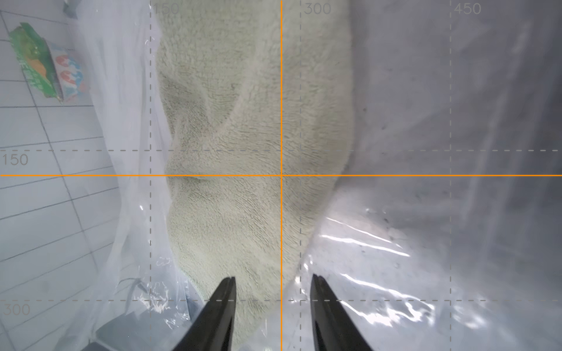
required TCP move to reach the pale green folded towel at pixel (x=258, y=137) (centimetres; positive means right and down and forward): (-1.1, -5.3, 5.7)
